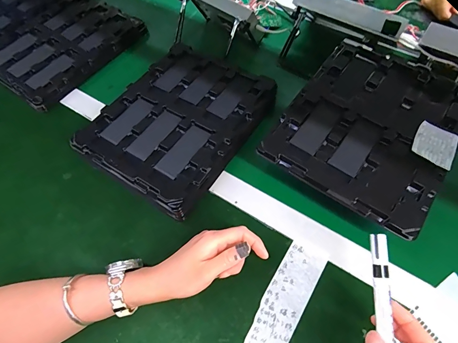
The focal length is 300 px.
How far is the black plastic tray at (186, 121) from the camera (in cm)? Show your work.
Edges: (221, 61), (124, 183)
Actual size ~ 25.5 cm
Size in the image = sqrt((221 - 124)**2 + (183 - 61)**2) = 156 px
Depth = focal length * actual size / size in the image = 300 * 25.5 / 156 = 49.0 cm
